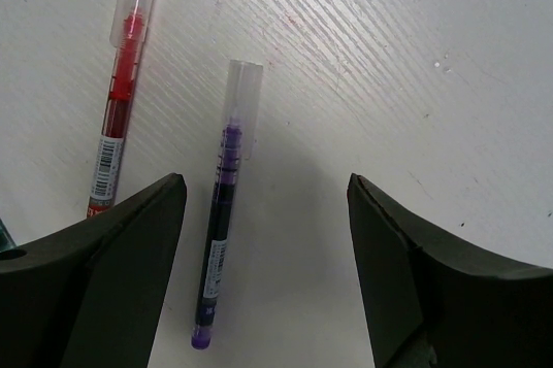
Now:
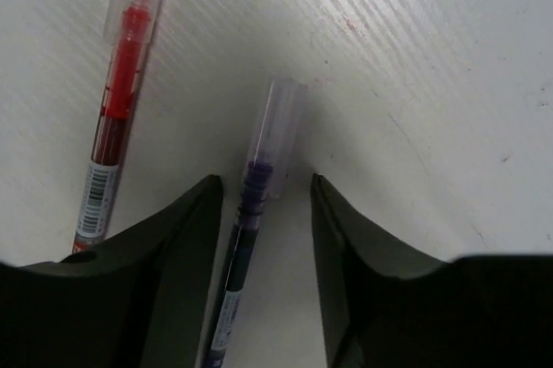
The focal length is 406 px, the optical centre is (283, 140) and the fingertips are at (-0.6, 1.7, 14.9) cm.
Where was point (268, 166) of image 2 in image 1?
[238, 129]
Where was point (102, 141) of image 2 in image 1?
[110, 119]
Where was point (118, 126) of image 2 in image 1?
[122, 106]
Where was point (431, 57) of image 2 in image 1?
[355, 38]
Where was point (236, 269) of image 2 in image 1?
[220, 220]
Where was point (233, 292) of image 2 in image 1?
[219, 241]
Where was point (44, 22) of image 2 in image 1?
[67, 34]
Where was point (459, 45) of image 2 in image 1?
[375, 28]
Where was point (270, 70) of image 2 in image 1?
[234, 57]
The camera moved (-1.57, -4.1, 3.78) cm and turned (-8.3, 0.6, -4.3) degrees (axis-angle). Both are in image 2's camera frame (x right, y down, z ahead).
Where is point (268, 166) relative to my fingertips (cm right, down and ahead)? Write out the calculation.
Match in image 1: (238, 129)
Lens distortion: small
With the camera's turn undone = (238, 129) rotated by (8.3, -0.6, 4.3) degrees = (236, 66)
Parallax in y = 66 - 166 = -100 px
Pixels from centre = 66 - 140 = -74 px
Depth = (focal length * move down - pixels from centre * move ahead) / parallax = (406 * (-4.1) - (-74) * 3.78) / (-100) = (-1664.6 - (-279.72)) / (-100) = -1384.88 / (-100) = 13.8 cm
Right of the camera = (x - centre x) * depth / focal length = (268 - 283) * 13.8 / 406 = -0.5 cm
Down from the camera = (y - centre y) * depth / focal length = (166 - 140) * 13.8 / 406 = 0.9 cm
Offset = (right, down, depth) - fingertips = (-0.5, 0.9, 13.8) - (-0.6, 1.7, 14.9) = (0.1, -0.8, -1.1) cm
Between the fingers? maybe
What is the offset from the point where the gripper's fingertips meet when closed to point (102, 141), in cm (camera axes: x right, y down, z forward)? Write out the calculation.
Match in image 1: (110, 119)
Lens distortion: small
With the camera's turn undone = (110, 119) rotated by (8.3, -0.6, 4.3) degrees = (106, 45)
Parallax in y = 45 - 141 = -96 px
Pixels from centre = 45 - 140 = -95 px
Depth = (focal length * move down - pixels from centre * move ahead) / parallax = (406 * (-4.1) - (-95) * 3.78) / (-96) = (-1664.6 - (-359.1)) / (-96) = -1305.5 / (-96) = 13.6 cm
Right of the camera = (x - centre x) * depth / focal length = (102 - 283) * 13.6 / 406 = -6.1 cm
Down from the camera = (y - centre y) * depth / focal length = (141 - 140) * 13.6 / 406 = 0.0 cm
Offset = (right, down, depth) - fingertips = (-6.1, 0.0, 13.6) - (-0.6, 1.7, 14.9) = (-5.5, -1.7, -1.3) cm
Between the fingers? no
